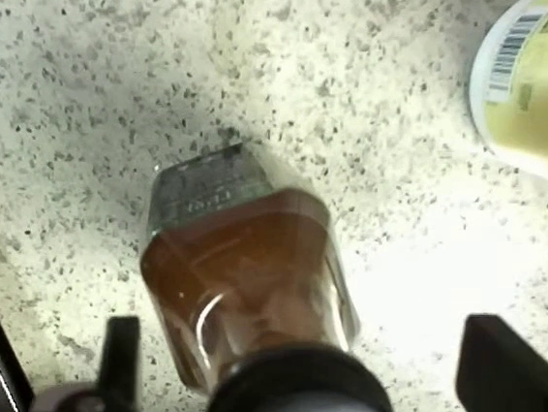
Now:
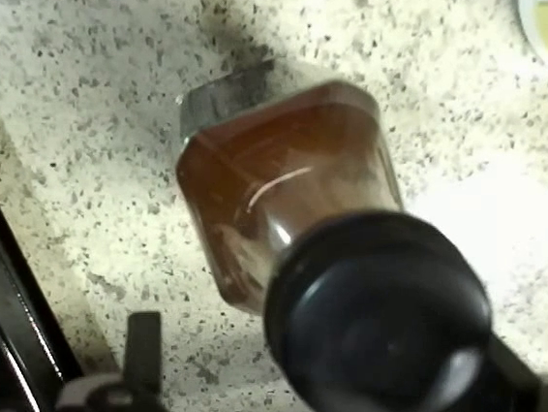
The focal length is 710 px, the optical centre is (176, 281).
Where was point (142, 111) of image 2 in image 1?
[114, 185]
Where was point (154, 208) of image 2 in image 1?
[124, 276]
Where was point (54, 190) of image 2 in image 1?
[28, 256]
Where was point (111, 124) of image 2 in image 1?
[84, 196]
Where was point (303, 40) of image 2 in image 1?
[268, 124]
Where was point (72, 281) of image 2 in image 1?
[42, 342]
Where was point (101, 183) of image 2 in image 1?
[73, 251]
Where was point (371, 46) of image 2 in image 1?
[332, 131]
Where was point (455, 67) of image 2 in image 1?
[411, 153]
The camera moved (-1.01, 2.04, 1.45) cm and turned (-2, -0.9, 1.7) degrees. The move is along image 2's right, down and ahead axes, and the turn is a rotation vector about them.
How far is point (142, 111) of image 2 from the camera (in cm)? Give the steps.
Match in image 1: (114, 185)
Lens distortion: small
Without the rotation = (114, 185) rotated by (2, 0.9, -1.7) degrees = (122, 162)
Disparity in y = 162 − 111 = 51 px
Pixels from centre = 162 − 281 = -119 px
Depth = (focal length × move down − pixels from centre × move ahead) ÷ disparity = (710 × 2.04 − (-119) × 1.45) ÷ 51 = (1448.4 − (-172.55)) ÷ 51 = 1620.95 ÷ 51 = 31.8 cm
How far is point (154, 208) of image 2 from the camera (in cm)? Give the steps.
Match in image 1: (124, 276)
Lens distortion: small
Without the rotation = (124, 276) rotated by (2, 0.9, -1.7) degrees = (135, 253)
Disparity in y = 253 − 208 = 45 px
Pixels from centre = 253 − 281 = -28 px
Depth = (focal length × move down − pixels from centre × move ahead) ÷ disparity = (710 × 2.04 − (-28) × 1.45) ÷ 45 = (1448.4 − (-40.6)) ÷ 45 = 1489 ÷ 45 = 33.1 cm
